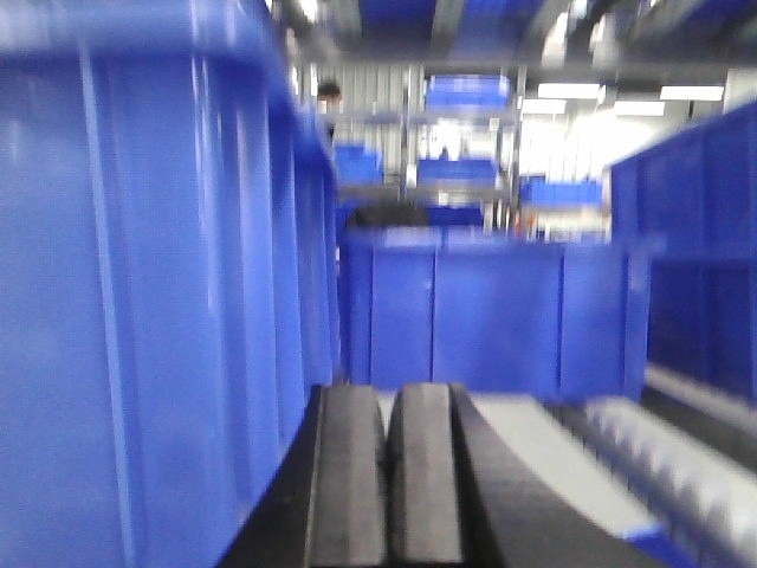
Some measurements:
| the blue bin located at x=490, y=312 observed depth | 0.588 metres |
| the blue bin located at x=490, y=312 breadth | 0.157 metres |
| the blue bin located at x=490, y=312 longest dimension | 0.302 metres |
